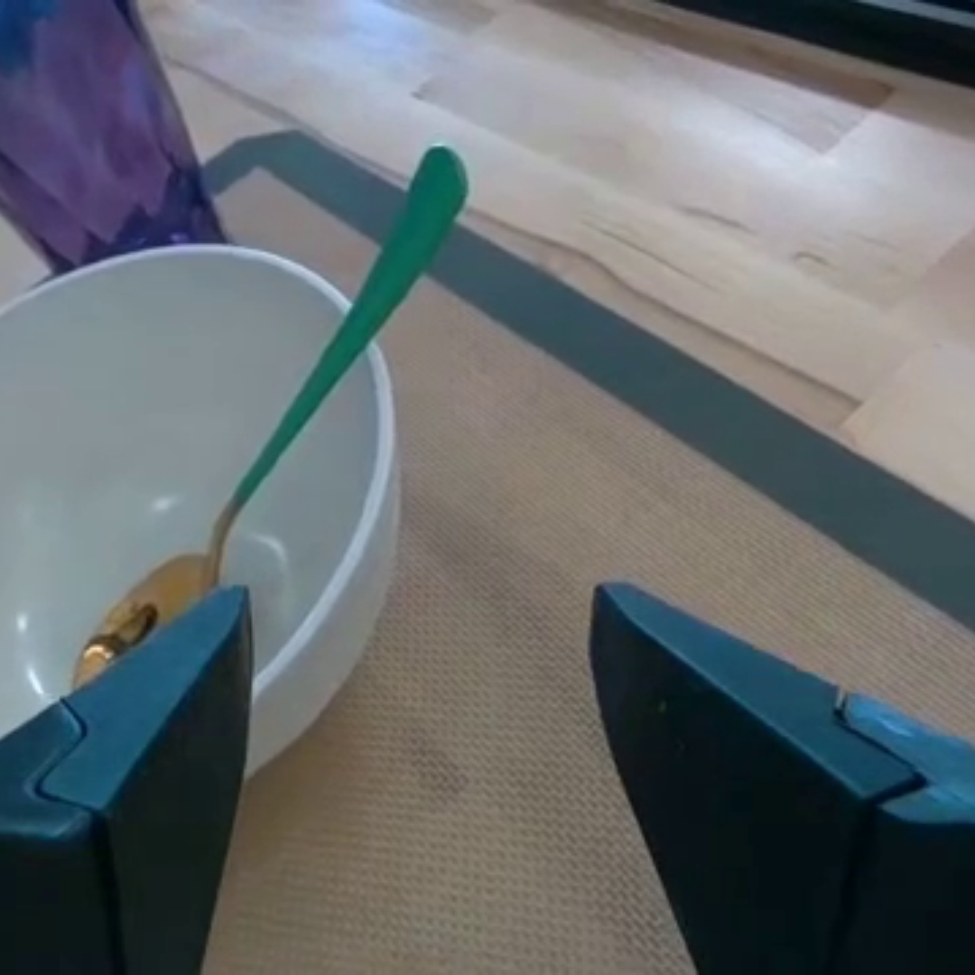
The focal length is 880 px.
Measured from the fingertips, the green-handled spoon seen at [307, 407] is 10 centimetres away.
